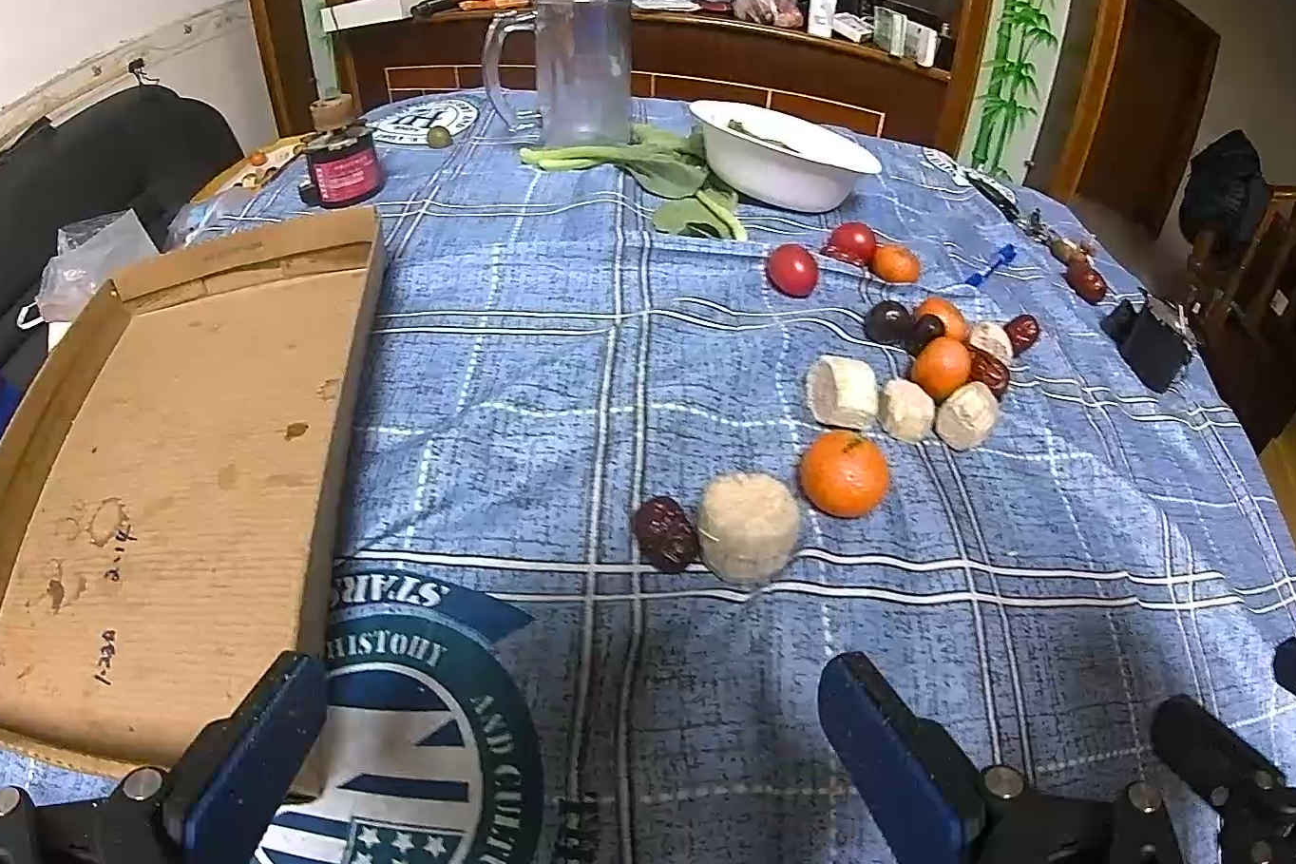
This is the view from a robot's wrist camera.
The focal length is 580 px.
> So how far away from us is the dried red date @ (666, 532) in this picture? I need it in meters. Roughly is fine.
It's about 0.20 m away.
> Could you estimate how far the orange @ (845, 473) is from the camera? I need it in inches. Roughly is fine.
About 8 in.
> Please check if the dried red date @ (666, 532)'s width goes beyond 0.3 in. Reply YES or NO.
YES
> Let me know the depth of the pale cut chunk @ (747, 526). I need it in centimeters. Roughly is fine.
The camera is 18 cm from the pale cut chunk @ (747, 526).
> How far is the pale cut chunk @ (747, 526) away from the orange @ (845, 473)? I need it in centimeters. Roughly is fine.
~5 cm
